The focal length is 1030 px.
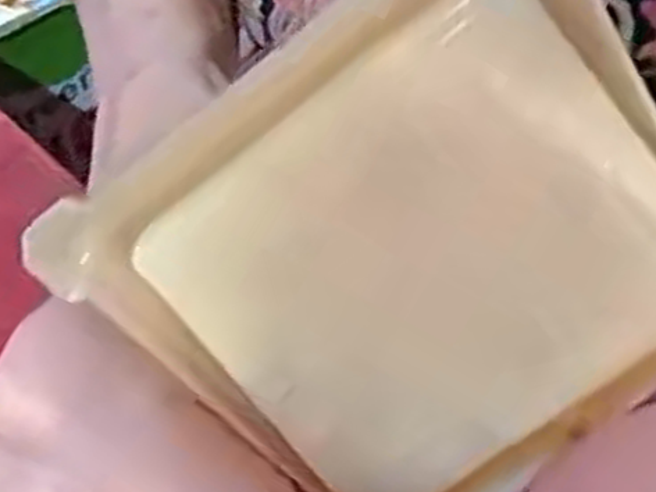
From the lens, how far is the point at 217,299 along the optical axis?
0.132m

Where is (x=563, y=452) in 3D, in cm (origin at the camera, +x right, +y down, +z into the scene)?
(3.1, 2.7, 13.5)

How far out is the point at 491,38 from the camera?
12.2 centimetres

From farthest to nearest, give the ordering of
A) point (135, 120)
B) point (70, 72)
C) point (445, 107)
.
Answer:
point (70, 72)
point (135, 120)
point (445, 107)

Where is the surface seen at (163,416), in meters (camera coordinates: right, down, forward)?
(-0.021, 0.022, 0.135)

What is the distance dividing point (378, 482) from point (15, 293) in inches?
6.29

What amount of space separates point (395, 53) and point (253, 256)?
0.031 m

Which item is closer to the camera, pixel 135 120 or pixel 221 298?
pixel 221 298

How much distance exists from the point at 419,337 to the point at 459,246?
0.53 inches

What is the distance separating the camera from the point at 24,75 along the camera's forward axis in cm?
55.4

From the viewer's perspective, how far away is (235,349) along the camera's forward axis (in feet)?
0.441

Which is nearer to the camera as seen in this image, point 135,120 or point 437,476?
point 437,476

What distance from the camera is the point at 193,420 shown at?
0.135m

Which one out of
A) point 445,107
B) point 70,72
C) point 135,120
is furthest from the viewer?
point 70,72

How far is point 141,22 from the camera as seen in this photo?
0.228 meters

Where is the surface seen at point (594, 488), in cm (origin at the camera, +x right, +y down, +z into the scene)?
(3.4, 3.0, 13.1)

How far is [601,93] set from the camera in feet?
0.398

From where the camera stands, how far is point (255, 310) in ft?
0.435

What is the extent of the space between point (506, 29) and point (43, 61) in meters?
0.479

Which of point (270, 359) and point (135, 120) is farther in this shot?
point (135, 120)

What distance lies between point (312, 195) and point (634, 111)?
40 millimetres

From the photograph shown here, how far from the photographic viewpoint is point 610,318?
131 mm
